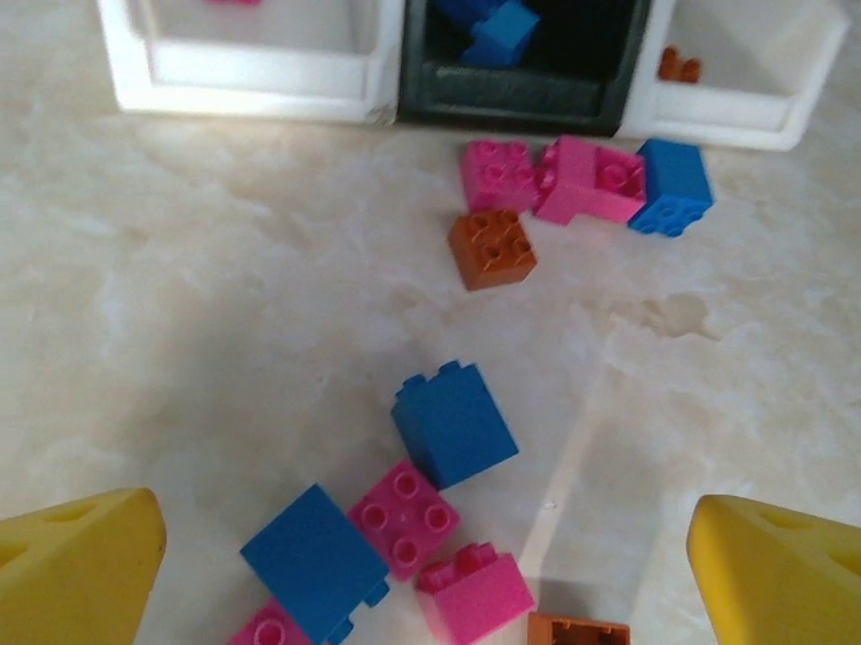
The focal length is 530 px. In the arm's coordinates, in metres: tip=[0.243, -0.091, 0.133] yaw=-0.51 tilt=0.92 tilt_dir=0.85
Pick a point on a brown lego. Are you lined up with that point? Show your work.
Brown lego: pixel (489, 242)
Going straight down, the gripper lands at: (353, 542)
Offset right in the picture ≈ 0.055 m
Offset up in the picture ≈ 0.131 m
Picture right, in the arm's axes = (cos(yaw), sin(yaw)) = (cos(-0.51), sin(-0.51)) = (0.873, -0.488)
Picture up, in the arm's axes = (-sin(yaw), cos(yaw)) = (0.488, 0.873)
Move = offset right × picture right + offset up × picture up = 0.055 × (0.873, -0.488) + 0.131 × (0.488, 0.873) = (0.112, 0.088) m
Target = tip + move = (0.243, -0.091) + (0.112, 0.088) = (0.355, -0.003) m
Length of the move = √(0.112² + 0.088²) = 0.142 m
Lined up (within 0.02 m)? 0.142 ≥ 0.02, so no
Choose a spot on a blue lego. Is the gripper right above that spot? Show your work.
Blue lego: pixel (312, 558)
Going straight down, the gripper lands at: (353, 542)
Offset right in the picture ≈ -0.013 m
Offset up in the picture ≈ -0.005 m
Picture right, in the arm's axes = (cos(yaw), sin(yaw)) = (cos(-0.51), sin(-0.51)) = (0.873, -0.488)
Picture up, in the arm's axes = (-sin(yaw), cos(yaw)) = (0.488, 0.873)
Move = offset right × picture right + offset up × picture up = -0.013 × (0.873, -0.488) + (-0.005) × (0.488, 0.873) = (-0.014, 0.002) m
Target = tip + move = (0.243, -0.091) + (-0.014, 0.002) = (0.229, -0.089) m
Length of the move = √((-0.014)² + 0.002²) = 0.014 m
Lined up (within 0.02 m)? 0.014 < 0.02, so yes
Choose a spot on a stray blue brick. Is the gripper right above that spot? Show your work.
Stray blue brick: pixel (680, 198)
Going straight down, the gripper lands at: (353, 542)
Offset right in the picture ≈ 0.155 m
Offset up in the picture ≈ 0.165 m
Picture right, in the arm's axes = (cos(yaw), sin(yaw)) = (cos(-0.51), sin(-0.51)) = (0.873, -0.488)
Picture up, in the arm's axes = (-sin(yaw), cos(yaw)) = (0.488, 0.873)
Move = offset right × picture right + offset up × picture up = 0.155 × (0.873, -0.488) + 0.165 × (0.488, 0.873) = (0.216, 0.068) m
Target = tip + move = (0.243, -0.091) + (0.216, 0.068) = (0.459, -0.023) m
Length of the move = √(0.216² + 0.068²) = 0.226 m
Lined up (within 0.02 m)? 0.226 ≥ 0.02, so no
